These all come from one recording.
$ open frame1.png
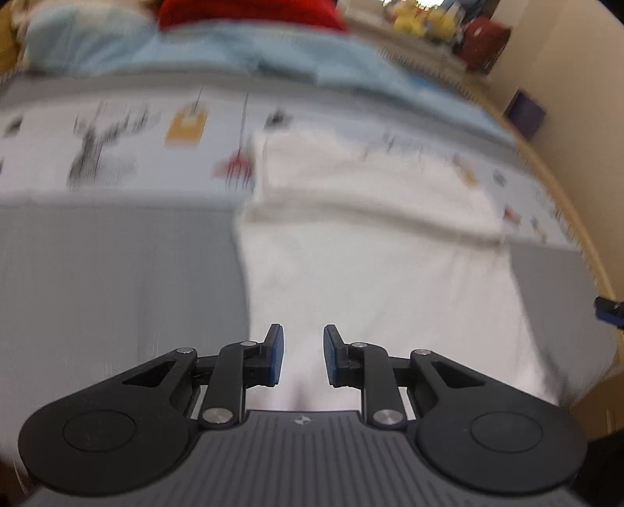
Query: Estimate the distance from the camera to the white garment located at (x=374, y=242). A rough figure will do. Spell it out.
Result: Thirty-eight centimetres.
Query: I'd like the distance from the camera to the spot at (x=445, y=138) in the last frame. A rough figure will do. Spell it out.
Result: Sixty-eight centimetres.
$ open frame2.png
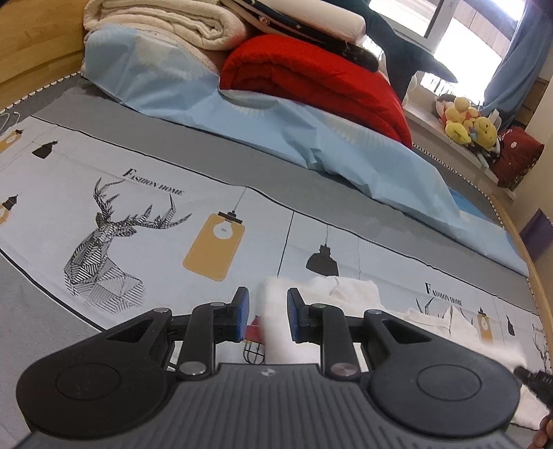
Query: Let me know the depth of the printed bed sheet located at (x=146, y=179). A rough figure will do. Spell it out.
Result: Forty centimetres.
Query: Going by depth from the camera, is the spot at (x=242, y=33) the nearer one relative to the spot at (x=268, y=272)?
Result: No.
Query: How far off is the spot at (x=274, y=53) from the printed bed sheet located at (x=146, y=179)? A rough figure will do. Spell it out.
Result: Forty-one centimetres.
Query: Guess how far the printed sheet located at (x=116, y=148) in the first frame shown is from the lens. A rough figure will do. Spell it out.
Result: Thirty-six centimetres.
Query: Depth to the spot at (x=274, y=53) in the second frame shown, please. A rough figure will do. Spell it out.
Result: Fifty centimetres.
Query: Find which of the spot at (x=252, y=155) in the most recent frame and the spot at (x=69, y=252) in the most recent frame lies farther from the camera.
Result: The spot at (x=252, y=155) in the most recent frame.
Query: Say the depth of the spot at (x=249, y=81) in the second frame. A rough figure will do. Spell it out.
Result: Fifty-seven centimetres.
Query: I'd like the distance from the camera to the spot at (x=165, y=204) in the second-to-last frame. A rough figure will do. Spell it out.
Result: Thirty-three centimetres.
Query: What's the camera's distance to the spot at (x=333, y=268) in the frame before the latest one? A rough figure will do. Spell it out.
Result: Thirty-four centimetres.
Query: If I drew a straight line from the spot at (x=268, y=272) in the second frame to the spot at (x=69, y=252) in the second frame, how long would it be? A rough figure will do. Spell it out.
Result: Twenty-nine centimetres.
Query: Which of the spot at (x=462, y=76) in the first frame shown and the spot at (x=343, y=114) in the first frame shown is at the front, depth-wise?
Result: The spot at (x=343, y=114) in the first frame shown.
